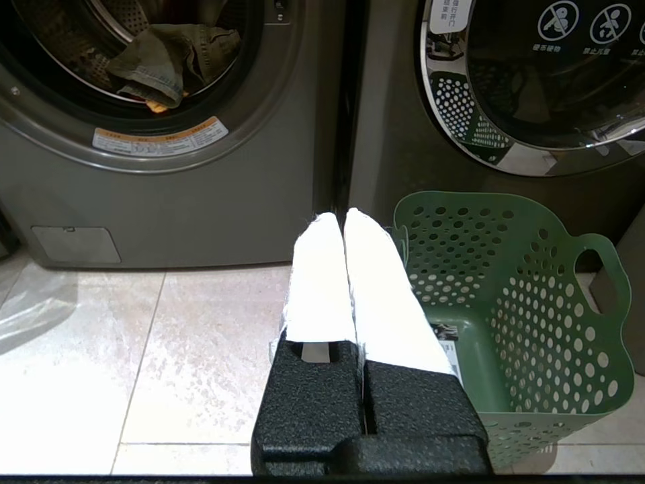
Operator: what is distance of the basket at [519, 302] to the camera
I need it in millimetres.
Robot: ~788 mm
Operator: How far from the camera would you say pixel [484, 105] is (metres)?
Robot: ~0.693 m
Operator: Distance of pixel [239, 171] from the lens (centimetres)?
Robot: ~80.8 cm
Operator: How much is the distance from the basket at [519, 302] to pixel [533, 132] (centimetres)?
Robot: ~29.7 cm
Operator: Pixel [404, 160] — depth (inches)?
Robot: ~31.0 in
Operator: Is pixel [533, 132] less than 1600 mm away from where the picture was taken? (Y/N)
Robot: Y
